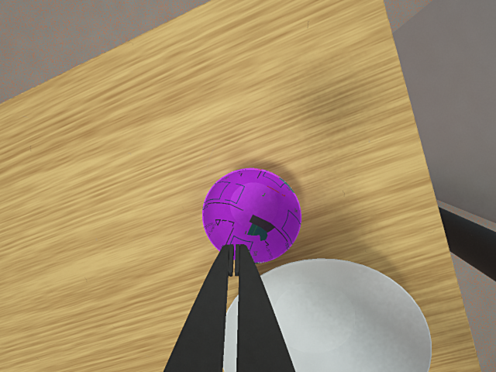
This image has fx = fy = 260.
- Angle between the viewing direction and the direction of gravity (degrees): 13
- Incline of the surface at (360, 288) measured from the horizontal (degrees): 38
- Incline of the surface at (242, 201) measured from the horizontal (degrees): 0
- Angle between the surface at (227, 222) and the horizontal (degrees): 49
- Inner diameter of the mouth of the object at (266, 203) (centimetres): 9.3
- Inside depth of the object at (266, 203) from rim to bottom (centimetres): 4.1
